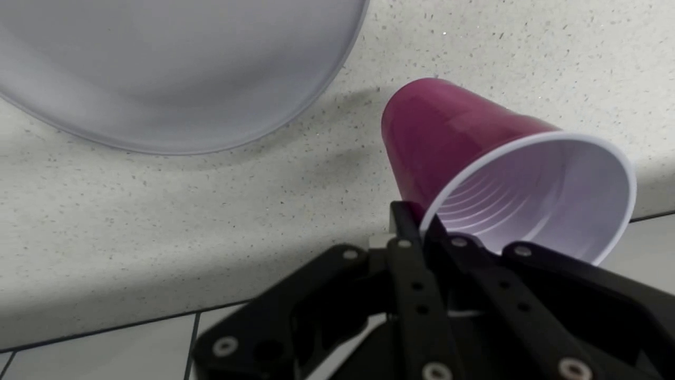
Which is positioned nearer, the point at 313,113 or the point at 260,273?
the point at 313,113

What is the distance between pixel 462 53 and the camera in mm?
285

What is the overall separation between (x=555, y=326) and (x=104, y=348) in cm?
46.6

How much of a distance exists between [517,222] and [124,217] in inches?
12.25

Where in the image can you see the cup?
[449,127]

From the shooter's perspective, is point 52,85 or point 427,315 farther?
point 52,85

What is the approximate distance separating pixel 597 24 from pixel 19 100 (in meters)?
0.405

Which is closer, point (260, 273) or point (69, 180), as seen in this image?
point (69, 180)

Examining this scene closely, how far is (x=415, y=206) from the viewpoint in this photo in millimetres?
153

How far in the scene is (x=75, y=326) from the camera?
412 mm

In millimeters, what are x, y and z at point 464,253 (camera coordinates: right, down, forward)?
(38, 21, 119)

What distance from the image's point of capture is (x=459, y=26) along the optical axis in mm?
273

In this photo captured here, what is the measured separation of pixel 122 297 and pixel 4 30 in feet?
0.865

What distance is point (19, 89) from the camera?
0.819 ft

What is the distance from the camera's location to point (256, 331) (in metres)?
0.087

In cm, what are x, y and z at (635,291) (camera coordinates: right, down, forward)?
(7.5, 2.7, 9.8)

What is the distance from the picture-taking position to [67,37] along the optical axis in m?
0.241

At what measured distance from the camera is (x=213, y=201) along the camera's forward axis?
1.107 feet
